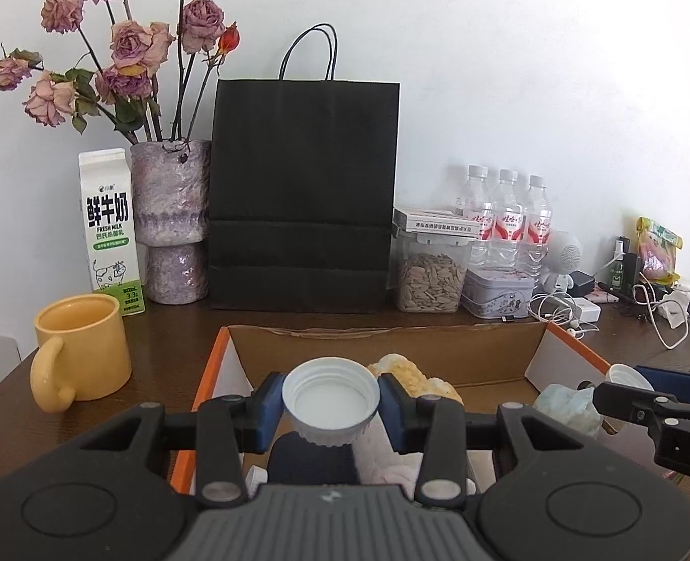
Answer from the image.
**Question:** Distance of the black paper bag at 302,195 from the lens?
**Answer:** 49.5 centimeters

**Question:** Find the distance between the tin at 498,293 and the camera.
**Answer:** 53.7 centimeters

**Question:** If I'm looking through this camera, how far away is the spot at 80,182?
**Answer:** 38.3 centimeters

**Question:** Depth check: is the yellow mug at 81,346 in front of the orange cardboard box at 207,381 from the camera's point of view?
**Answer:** No

